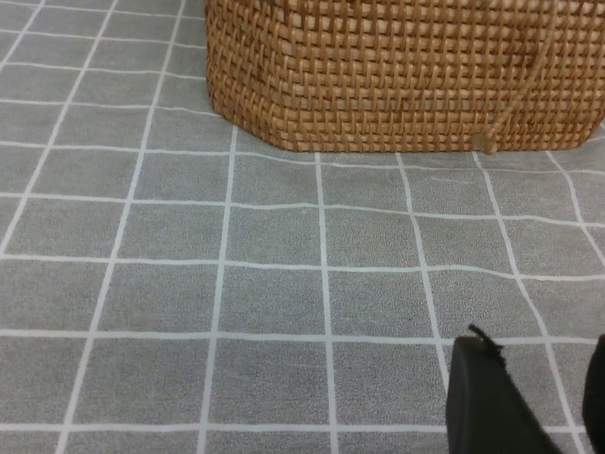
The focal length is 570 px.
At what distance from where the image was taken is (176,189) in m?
0.299

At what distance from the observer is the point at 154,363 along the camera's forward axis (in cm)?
22.7

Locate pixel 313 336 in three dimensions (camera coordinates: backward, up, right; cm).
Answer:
(-24.3, -4.7, 0.5)

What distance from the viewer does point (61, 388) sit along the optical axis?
0.708ft

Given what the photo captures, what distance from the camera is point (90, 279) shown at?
253mm

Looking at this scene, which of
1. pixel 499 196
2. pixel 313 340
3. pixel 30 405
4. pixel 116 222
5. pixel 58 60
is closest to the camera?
pixel 30 405

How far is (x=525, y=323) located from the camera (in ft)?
0.846

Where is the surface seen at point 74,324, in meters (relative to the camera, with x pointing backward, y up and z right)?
(-0.236, -0.040, -0.093)

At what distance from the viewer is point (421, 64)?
0.299 m

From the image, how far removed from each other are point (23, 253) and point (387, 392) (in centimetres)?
17.2

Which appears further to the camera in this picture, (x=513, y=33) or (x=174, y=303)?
(x=513, y=33)

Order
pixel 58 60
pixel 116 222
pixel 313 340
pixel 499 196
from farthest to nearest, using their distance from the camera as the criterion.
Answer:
pixel 58 60, pixel 499 196, pixel 116 222, pixel 313 340

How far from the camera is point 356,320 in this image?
0.251 meters

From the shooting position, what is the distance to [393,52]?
293mm

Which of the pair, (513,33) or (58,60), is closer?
(513,33)

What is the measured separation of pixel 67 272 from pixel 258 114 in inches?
5.24

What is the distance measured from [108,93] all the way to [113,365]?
193mm

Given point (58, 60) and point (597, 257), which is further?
point (58, 60)

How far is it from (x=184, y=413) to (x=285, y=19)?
0.185 m

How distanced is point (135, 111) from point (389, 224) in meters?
0.166

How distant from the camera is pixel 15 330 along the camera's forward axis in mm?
232

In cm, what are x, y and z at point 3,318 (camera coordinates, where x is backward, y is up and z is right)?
(-23.5, -3.7, -12.1)

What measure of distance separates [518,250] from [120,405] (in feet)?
0.664
